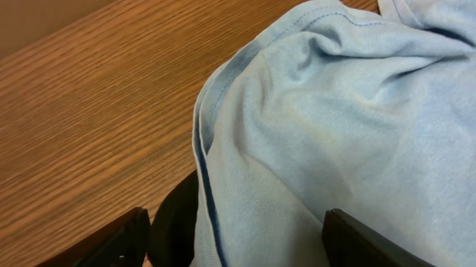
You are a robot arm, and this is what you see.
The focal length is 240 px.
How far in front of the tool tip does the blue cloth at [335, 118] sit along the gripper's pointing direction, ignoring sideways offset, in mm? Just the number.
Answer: 45
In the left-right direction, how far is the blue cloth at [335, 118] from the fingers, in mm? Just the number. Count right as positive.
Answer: 51
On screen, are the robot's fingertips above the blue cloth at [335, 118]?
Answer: no
